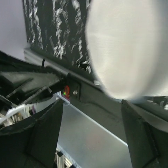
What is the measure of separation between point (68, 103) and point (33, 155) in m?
0.472

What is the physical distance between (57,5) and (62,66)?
0.641 feet

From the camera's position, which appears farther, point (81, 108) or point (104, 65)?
point (81, 108)

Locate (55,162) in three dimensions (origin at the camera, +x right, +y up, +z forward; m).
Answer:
(-0.164, -0.460, 0.802)

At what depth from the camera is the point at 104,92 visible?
1.303 ft

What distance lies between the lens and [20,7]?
58.4 centimetres

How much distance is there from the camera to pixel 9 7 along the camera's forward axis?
0.567m

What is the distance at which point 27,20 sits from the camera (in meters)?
0.584

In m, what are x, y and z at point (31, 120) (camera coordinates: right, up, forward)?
(-0.035, -0.024, 0.092)

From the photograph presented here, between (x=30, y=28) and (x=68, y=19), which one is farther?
(x=30, y=28)

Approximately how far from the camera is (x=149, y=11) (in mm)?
157

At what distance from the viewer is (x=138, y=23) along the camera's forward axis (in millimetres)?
166

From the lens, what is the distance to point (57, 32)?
1.534ft

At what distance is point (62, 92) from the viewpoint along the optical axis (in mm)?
551

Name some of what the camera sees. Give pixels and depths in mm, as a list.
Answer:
- bag (137, 45): 176 mm

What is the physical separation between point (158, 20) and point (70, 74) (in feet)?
1.176

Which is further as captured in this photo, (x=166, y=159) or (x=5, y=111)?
(x=5, y=111)

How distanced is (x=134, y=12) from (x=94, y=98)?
302 mm
